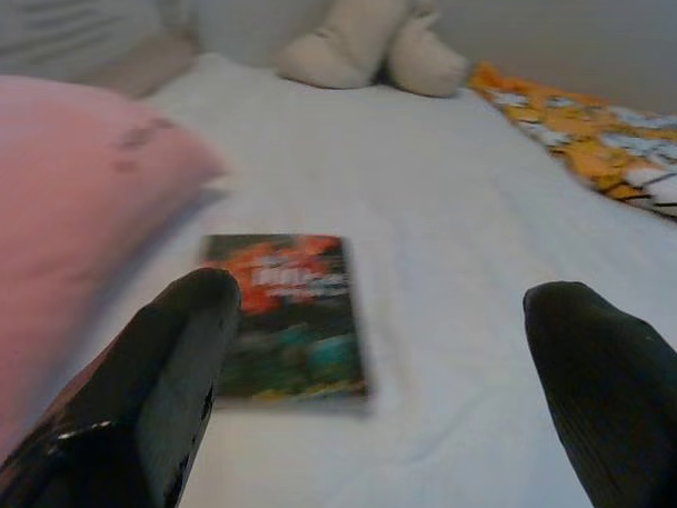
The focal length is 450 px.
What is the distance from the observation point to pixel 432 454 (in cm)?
31.2

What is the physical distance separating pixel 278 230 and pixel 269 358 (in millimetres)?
201

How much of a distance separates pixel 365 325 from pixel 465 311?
104 mm

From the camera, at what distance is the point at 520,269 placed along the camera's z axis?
1.681ft

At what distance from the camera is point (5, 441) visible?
251mm

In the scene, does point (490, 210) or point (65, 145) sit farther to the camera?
point (490, 210)

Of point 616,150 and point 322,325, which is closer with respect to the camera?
point 322,325

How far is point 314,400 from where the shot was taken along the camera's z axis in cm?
32.8

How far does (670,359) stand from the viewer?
6.6 cm

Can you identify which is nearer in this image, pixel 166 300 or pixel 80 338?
pixel 166 300

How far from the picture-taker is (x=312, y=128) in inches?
33.39

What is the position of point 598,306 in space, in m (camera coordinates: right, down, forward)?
(0.048, 0.010, 0.083)

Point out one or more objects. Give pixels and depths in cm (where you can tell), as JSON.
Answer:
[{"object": "soft matt pink cloth pillow", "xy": [63, 208], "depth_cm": 32.8}, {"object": "plush cream fabric toy", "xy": [369, 41]}]

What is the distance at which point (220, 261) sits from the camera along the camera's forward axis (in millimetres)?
439

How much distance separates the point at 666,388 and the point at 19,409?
1.016ft

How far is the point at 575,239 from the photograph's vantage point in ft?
1.928

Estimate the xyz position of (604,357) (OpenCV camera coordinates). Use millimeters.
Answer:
(42, 16, 72)

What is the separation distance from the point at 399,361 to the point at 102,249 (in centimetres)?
24.6
